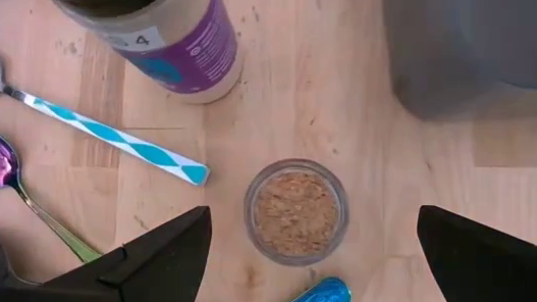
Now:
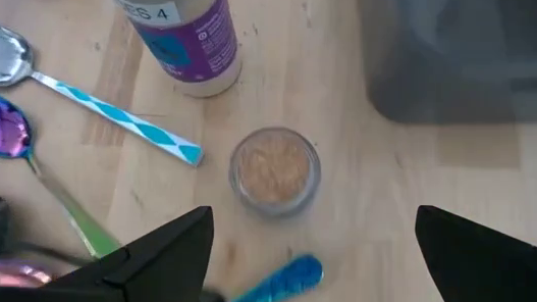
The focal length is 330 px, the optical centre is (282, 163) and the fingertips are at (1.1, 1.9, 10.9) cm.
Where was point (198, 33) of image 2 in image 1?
[189, 49]
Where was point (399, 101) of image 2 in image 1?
[432, 101]
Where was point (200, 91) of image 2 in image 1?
[197, 98]
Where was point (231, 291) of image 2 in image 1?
out of view
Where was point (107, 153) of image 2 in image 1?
[103, 175]
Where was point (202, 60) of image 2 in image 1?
[197, 74]
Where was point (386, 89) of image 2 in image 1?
[419, 89]
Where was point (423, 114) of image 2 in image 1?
[458, 114]
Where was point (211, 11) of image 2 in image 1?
[203, 23]
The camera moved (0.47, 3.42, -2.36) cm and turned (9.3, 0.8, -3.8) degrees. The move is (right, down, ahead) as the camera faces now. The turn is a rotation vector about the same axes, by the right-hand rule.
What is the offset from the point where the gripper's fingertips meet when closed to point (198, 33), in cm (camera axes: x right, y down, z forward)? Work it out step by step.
Match in image 1: (189, 49)
Lens distortion: small
Corrected for the turn = (189, 49) rotated by (-9.3, -0.8, 3.8) degrees = (194, 100)
Parallax in y = 100 - 33 = 67 px
Pixels from centre = 100 - 163 = -63 px
Depth = (focal length * move down - pixels from centre * move ahead) / parallax = (330 * 3.42 - (-63) * (-2.36)) / 67 = (1128.6 - 148.68) / 67 = 979.92 / 67 = 14.6 cm
Right of the camera = (x - centre x) * depth / focal length = (198 - 282) * 14.6 / 330 = -3.7 cm
Down from the camera = (y - centre y) * depth / focal length = (33 - 163) * 14.6 / 330 = -5.8 cm
From the fingertips = (right, down, depth) - fingertips = (-3.7, -5.8, 14.6) - (1.1, 1.9, 10.9) = (-4.8, -7.7, 3.7) cm
Between the fingers? no
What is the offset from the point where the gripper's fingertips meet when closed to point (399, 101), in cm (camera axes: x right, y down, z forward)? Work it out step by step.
Match in image 1: (432, 101)
Lens distortion: small
Corrected for the turn = (432, 101) rotated by (-9.3, -0.8, 3.8) degrees = (426, 165)
Parallax in y = 165 - 101 = 64 px
Pixels from centre = 165 - 163 = 2 px
Depth = (focal length * move down - pixels from centre * move ahead) / parallax = (330 * 3.42 - 2 * (-2.36)) / 64 = (1128.6 - (-4.72)) / 64 = 1133.32 / 64 = 17.7 cm
Right of the camera = (x - centre x) * depth / focal length = (399 - 282) * 17.7 / 330 = 6.3 cm
Down from the camera = (y - centre y) * depth / focal length = (101 - 163) * 17.7 / 330 = -3.3 cm
From the fingertips = (right, down, depth) - fingertips = (6.3, -3.3, 17.7) - (1.1, 1.9, 10.9) = (5.2, -5.2, 6.8) cm
Between the fingers? no
